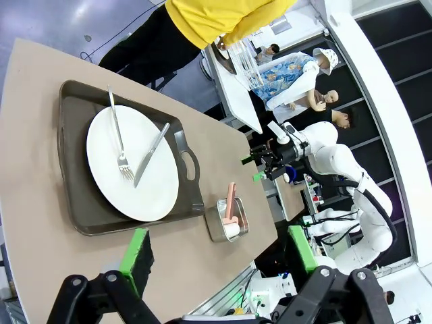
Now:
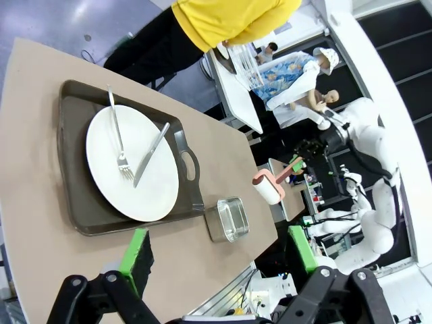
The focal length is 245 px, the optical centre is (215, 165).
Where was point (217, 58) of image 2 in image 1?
[216, 58]
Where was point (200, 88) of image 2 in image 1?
[200, 88]
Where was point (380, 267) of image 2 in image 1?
[380, 267]
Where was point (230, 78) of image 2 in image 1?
[230, 78]
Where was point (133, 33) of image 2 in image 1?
[132, 32]
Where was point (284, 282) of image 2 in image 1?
[284, 281]
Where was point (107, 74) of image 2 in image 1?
[107, 74]
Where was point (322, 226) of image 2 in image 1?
[322, 226]
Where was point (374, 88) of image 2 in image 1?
[374, 88]
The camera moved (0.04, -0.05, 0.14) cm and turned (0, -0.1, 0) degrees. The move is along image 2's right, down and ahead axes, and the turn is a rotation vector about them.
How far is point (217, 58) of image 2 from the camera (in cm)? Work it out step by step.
In image 1: (216, 58)
Lens distortion: too large to triangulate
Depth ≈ 152.1 cm
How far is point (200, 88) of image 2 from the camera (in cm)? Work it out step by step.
In image 1: (200, 88)
Lens distortion: small
Corrected for the turn = (200, 88) rotated by (0, 0.1, 0) degrees = (200, 88)
Shift in x = 200 - 200 = 0 px, too small to triangulate
Depth ≈ 327.9 cm
